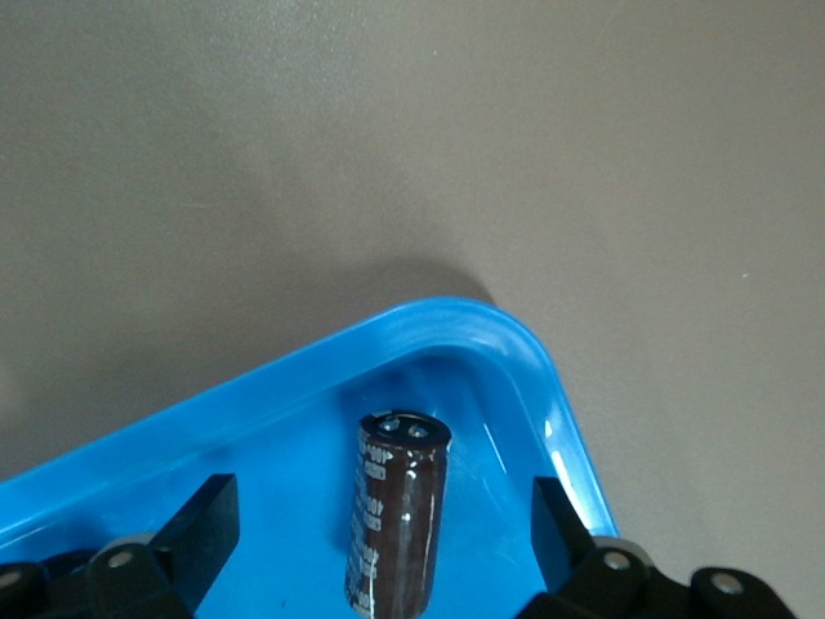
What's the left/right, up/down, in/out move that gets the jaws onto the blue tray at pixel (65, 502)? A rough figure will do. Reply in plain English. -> 9 centimetres left, 1 centimetre up and 3 centimetres back to reach the blue tray.
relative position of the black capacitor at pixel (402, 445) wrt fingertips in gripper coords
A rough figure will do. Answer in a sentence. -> I'd say 1 centimetre right, 3 centimetres up and 2 centimetres back.
